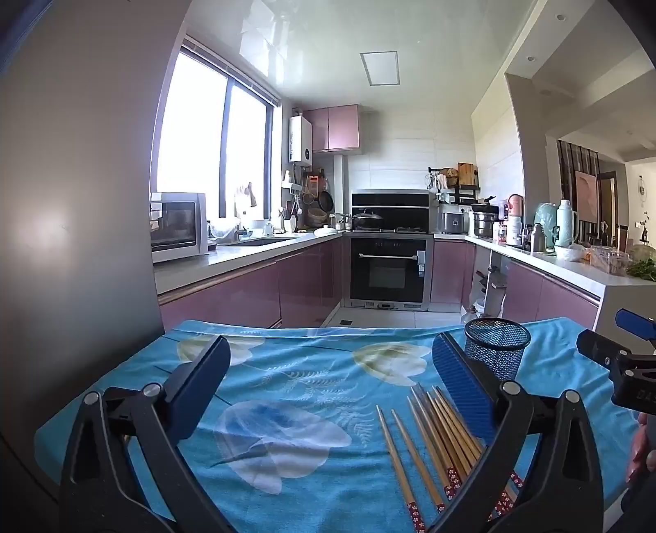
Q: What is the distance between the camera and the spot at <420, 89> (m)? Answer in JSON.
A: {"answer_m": 2.04}
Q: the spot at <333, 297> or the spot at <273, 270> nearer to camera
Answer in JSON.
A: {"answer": "spot at <273, 270>"}
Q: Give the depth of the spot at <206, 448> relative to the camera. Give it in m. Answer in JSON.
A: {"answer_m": 0.19}
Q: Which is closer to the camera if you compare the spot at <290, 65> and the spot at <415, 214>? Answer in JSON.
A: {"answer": "spot at <290, 65>"}
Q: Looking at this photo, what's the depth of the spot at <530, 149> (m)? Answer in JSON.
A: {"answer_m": 1.33}
